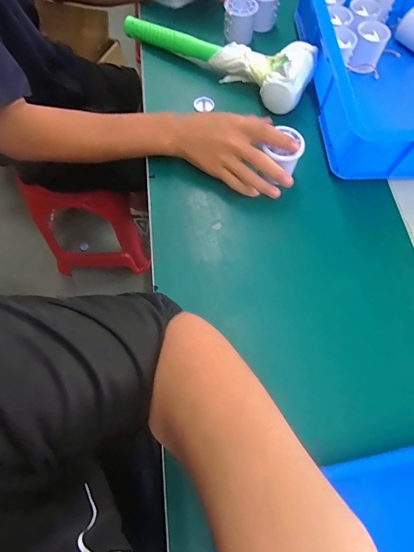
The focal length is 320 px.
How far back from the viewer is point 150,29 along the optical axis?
54.5cm

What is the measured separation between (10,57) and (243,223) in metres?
0.374

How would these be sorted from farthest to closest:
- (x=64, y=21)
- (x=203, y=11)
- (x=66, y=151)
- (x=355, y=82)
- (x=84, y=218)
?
(x=84, y=218) → (x=64, y=21) → (x=203, y=11) → (x=355, y=82) → (x=66, y=151)

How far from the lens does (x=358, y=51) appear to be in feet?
1.701

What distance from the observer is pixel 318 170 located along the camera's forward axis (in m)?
0.476

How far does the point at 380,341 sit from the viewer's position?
1.287ft

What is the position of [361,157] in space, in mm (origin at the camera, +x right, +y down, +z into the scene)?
(205, -157, 434)

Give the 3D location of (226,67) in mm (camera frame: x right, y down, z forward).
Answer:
(31, -337, 526)

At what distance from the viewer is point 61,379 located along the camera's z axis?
0.571 feet

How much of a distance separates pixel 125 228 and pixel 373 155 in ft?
2.434

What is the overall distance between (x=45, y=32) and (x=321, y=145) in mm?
915

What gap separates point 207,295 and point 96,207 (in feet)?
2.116

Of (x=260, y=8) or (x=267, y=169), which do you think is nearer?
(x=267, y=169)

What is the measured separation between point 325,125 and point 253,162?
0.522 ft

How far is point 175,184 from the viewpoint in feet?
1.539

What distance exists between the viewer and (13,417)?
0.153 m

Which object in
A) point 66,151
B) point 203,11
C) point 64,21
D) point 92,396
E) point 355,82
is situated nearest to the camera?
point 92,396

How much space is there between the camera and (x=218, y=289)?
1.345 feet

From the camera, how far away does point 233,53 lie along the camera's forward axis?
51.3 cm

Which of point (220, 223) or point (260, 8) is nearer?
point (220, 223)

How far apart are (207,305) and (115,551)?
0.808 feet

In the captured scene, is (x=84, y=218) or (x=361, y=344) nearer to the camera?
(x=361, y=344)

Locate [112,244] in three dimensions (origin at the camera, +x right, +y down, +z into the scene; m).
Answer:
(-0.386, -0.129, 1.322)
